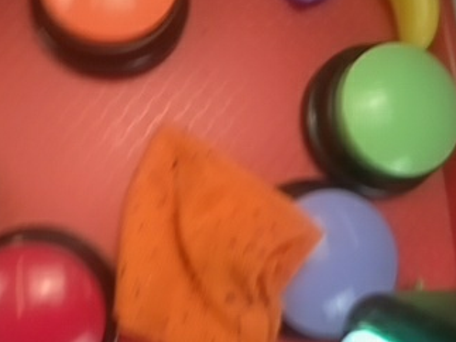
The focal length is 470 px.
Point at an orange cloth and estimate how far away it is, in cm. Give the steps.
Position in the image: (216, 243)
Edges: (123, 220), (280, 298)
Apparent size = √((280 − 123)² + (298 − 220)²) = 175 px
True size ≈ 8.5 cm
Depth = focal length × true size / apparent size = 470 × 8.5 / 175 = 22.8 cm
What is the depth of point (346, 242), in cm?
23.0
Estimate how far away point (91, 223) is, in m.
0.252
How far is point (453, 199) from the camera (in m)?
0.278
